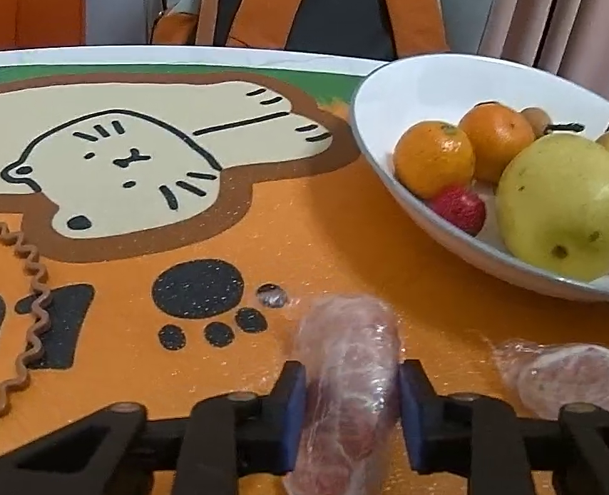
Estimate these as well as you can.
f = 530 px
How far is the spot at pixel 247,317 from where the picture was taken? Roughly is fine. 8 inches
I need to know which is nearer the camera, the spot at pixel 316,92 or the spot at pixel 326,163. the spot at pixel 326,163
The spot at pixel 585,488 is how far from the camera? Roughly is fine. 3 inches
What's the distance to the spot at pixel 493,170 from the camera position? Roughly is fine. 10 inches
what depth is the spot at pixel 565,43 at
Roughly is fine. 54 inches
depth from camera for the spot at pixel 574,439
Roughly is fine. 3 inches
